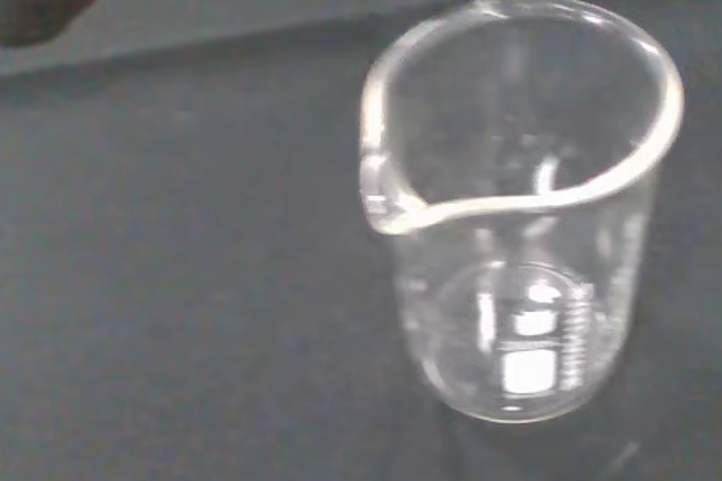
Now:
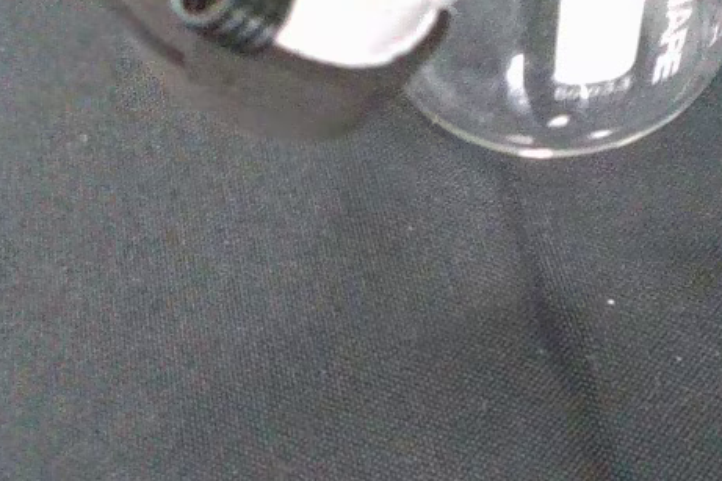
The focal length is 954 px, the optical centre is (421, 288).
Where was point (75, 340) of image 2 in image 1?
out of view
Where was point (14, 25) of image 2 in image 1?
[161, 353]
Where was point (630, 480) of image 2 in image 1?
out of view
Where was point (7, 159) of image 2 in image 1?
[154, 445]
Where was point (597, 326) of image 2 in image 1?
out of view
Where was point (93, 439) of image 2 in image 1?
out of view
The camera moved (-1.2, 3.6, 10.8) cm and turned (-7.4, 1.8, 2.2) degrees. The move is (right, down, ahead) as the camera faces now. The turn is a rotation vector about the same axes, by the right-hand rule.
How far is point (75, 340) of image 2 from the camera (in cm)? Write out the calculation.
Match in image 1: out of view, so can't triangulate
Depth by eye: about 15.4 cm
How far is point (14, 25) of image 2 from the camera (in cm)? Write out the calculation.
Match in image 1: (161, 353)
Lens distortion: small
Corrected for the turn = (161, 353) rotated by (7.4, -1.8, -2.2) degrees = (129, 240)
Disparity in y = 240 - 25 = 215 px
Pixels from centre = 240 - 288 = -48 px
Depth = (focal length * move down - pixels from centre * move ahead) / disparity = (954 * 3.6 - (-48) * 10.8) / 215 = (3434.4 - (-518.4)) / 215 = 3952.8 / 215 = 18.4 cm
